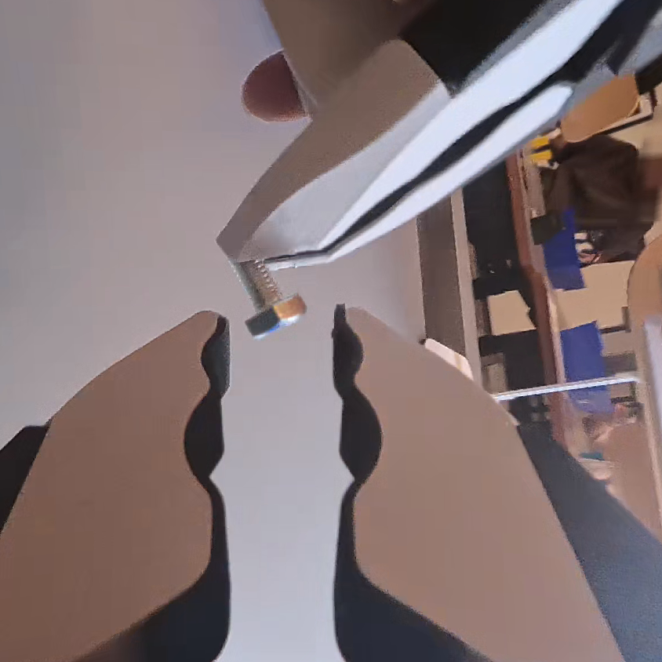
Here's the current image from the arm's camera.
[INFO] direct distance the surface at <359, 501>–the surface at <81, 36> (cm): 17.2
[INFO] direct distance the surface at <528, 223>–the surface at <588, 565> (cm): 184.4
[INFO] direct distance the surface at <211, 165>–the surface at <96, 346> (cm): 10.2
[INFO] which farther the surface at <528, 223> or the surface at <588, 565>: surface at <528, 223>
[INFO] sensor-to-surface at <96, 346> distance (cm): 17.1
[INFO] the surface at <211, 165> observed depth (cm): 24.5
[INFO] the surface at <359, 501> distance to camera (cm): 8.1
